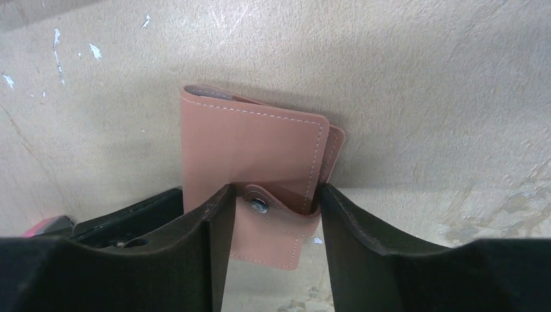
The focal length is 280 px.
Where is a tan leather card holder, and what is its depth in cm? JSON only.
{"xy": [262, 147], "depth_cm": 13.4}
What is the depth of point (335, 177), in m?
0.153
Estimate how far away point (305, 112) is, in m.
0.123
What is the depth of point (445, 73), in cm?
11.5
